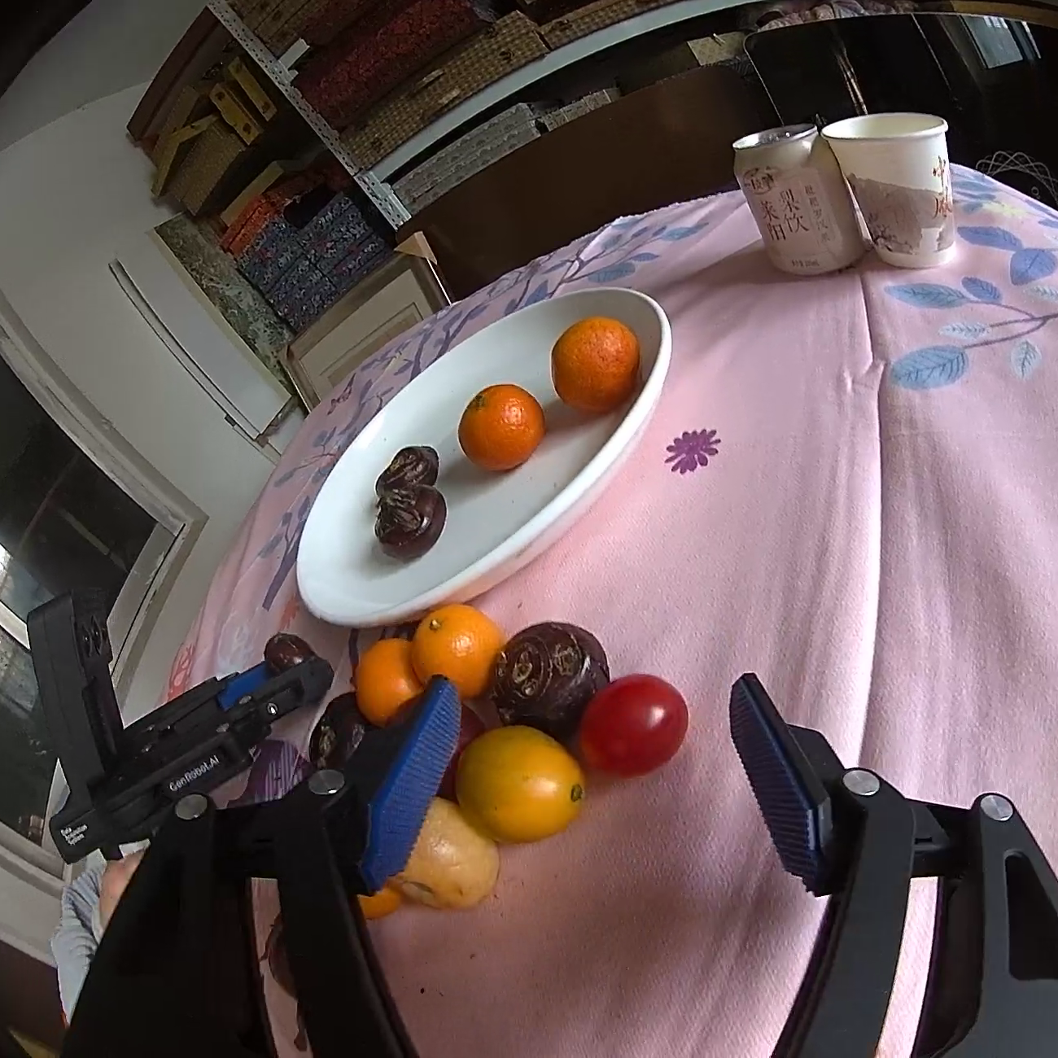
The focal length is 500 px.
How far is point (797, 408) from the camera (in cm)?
19.4
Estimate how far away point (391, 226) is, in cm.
102.7
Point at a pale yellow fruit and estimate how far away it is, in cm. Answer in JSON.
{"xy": [452, 863], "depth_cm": 12.0}
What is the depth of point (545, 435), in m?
0.266
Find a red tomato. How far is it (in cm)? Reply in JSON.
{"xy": [635, 725], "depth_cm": 12.9}
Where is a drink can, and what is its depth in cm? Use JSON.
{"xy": [797, 204], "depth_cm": 21.4}
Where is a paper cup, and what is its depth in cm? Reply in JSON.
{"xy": [899, 192], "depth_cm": 17.0}
